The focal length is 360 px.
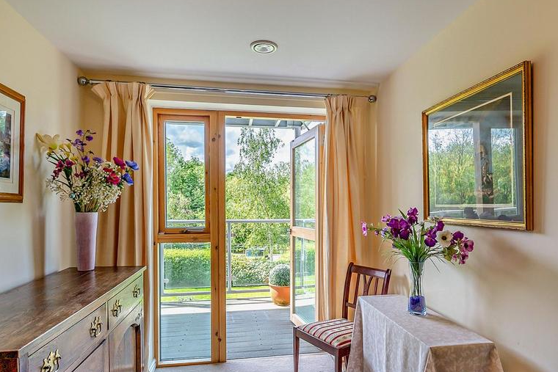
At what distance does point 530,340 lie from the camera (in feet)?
4.64

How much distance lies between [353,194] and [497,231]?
1498mm

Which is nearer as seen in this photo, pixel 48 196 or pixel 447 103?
pixel 447 103

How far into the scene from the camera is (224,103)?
3132 mm

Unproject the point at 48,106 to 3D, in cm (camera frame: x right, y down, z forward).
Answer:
(-141, -49, 244)

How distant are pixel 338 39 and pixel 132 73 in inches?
65.6

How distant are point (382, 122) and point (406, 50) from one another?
707mm

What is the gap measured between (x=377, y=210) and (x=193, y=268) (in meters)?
1.69

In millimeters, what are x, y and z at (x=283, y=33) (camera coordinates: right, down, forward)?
(40, -912, 2255)

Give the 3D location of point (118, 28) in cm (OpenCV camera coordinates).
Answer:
(-92, -91, 228)

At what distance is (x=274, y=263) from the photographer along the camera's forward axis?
16.8ft

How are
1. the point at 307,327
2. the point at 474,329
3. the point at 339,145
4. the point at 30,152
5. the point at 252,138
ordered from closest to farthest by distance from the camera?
the point at 474,329 < the point at 30,152 < the point at 307,327 < the point at 339,145 < the point at 252,138

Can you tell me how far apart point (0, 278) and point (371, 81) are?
2.78m

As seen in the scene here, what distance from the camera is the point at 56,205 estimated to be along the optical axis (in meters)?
2.50

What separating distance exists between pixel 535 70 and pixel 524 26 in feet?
0.73

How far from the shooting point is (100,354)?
1.70 metres

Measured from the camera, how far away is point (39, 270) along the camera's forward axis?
2.23m

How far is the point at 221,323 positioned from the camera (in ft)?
10.5

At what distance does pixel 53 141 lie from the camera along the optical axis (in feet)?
7.48

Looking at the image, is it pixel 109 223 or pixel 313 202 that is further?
pixel 313 202

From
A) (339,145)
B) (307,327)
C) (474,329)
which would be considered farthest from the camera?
(339,145)

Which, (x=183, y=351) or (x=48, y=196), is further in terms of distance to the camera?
(x=183, y=351)

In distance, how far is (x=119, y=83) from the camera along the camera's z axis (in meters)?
2.94
